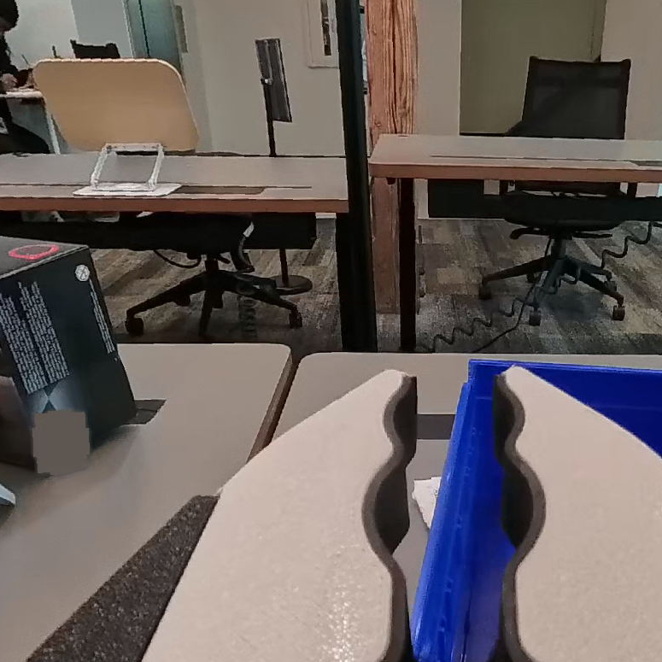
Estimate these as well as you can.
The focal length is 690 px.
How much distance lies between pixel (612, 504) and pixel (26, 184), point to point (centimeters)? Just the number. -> 209.8
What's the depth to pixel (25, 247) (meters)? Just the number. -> 0.552
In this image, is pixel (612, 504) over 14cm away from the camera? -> nope
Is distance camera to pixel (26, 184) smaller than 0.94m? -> nope
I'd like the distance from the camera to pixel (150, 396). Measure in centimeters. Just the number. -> 65.5
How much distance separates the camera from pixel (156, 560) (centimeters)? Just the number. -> 8.7
